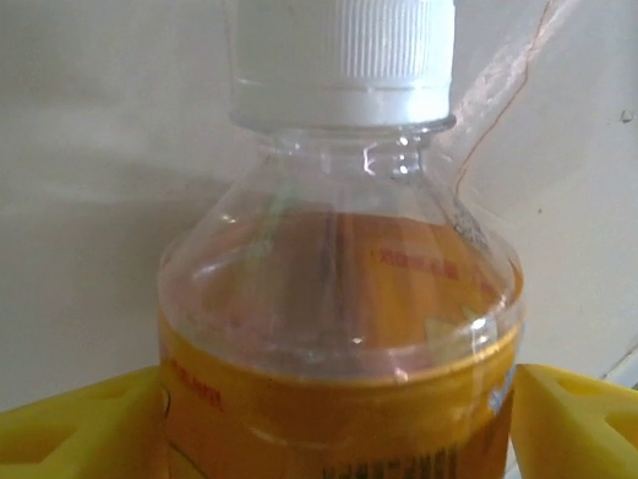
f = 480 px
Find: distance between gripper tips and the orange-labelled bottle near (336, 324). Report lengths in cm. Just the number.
3.2
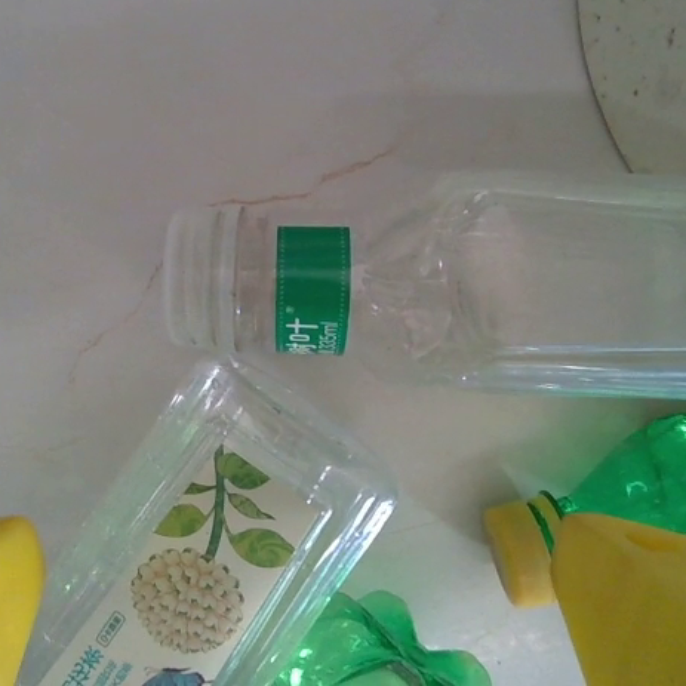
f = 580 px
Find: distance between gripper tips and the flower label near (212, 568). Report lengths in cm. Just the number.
3.7
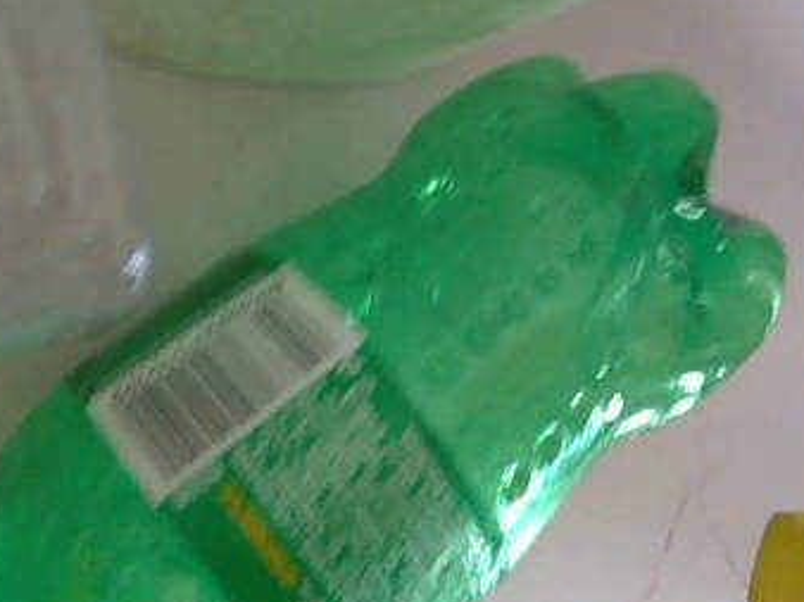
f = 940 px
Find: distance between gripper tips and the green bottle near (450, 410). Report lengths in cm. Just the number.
2.8
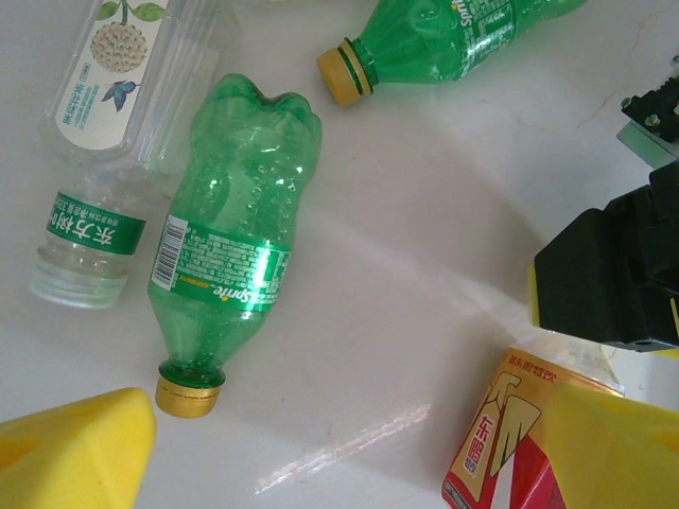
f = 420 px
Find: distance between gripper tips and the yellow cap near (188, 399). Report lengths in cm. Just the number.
12.9
